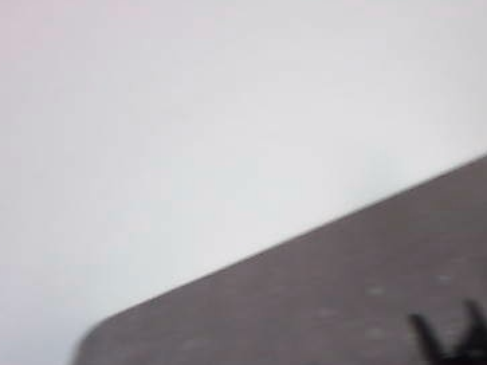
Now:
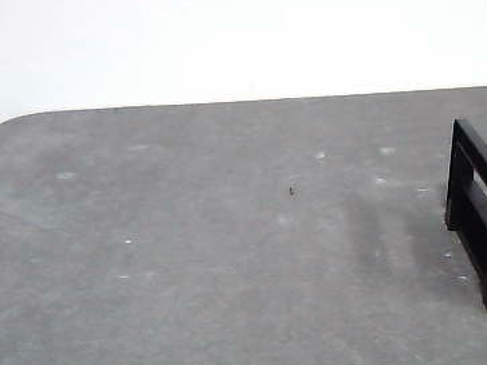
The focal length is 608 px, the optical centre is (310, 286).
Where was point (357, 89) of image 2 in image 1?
[338, 213]
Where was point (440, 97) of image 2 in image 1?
[407, 202]
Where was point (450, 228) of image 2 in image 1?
out of view
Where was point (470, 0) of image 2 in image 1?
[403, 118]
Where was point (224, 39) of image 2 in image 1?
[221, 220]
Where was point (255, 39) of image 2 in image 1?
[244, 210]
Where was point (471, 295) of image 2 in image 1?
out of view
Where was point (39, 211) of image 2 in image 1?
out of view
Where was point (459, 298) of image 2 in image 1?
out of view
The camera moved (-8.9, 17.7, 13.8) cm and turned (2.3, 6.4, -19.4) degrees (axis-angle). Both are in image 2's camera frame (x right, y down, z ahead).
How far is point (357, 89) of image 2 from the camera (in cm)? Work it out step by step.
Match in image 1: (338, 213)
Lens distortion: small
Corrected for the turn = (338, 213) rotated by (-2.3, -6.4, 19.4) degrees = (290, 239)
Disparity in y = 239 - 89 = 150 px
Pixels from centre = 239 - 286 = -47 px
Depth = (focal length × move down - pixels from centre × move ahead) / disparity = (608 × 17.7 - (-47) × 13.8) / 150 = (10761.6 - (-648.6)) / 150 = 11410.2 / 150 = 76.1 cm
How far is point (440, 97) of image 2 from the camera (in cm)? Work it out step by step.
Match in image 1: (407, 202)
Lens distortion: small
Corrected for the turn = (407, 202) rotated by (-2.3, -6.4, 19.4) degrees = (357, 252)
Disparity in y = 252 - 97 = 155 px
Pixels from centre = 252 - 286 = -34 px
Depth = (focal length × move down - pixels from centre × move ahead) / disparity = (608 × 17.7 - (-34) × 13.8) / 155 = (10761.6 - (-469.2)) / 155 = 11230.8 / 155 = 72.5 cm
